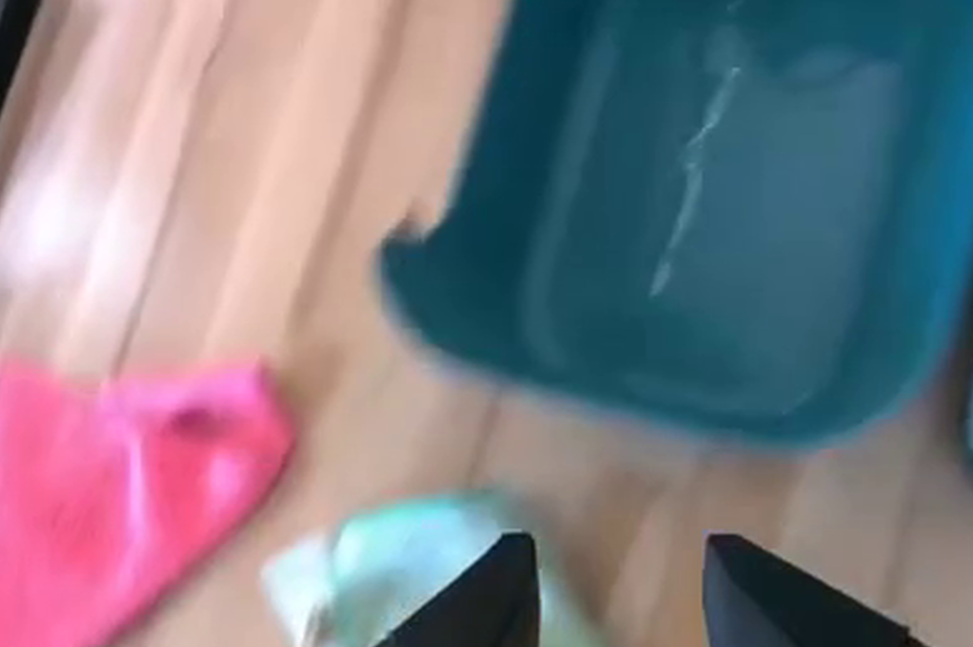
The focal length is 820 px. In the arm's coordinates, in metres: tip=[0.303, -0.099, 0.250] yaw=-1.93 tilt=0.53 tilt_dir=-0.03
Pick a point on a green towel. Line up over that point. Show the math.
Green towel: at (397, 565)
Where the gripper would land: (683, 558)
Gap right in the image ≈ -0.134 m
Gap up in the image ≈ -0.004 m
Image right, in the arm's axes = (cos(yaw), sin(yaw)) = (cos(-1.93), sin(-1.93)) = (-0.352, -0.936)
Image up, in the arm's axes = (-sin(yaw), cos(yaw)) = (0.936, -0.352)
Move = gap right × image right + gap up × image up = -0.134 × (-0.352, -0.936) + (-0.004) × (0.936, -0.352) = (0.043, 0.127) m
Goal = tip + move = (0.303, -0.099) + (0.043, 0.127) = (0.346, 0.028) m
Length of the move = √(0.043² + 0.127²) = 0.134 m
Lined up to begin with (within 0.02 m)? 0.134 ≥ 0.02, so no
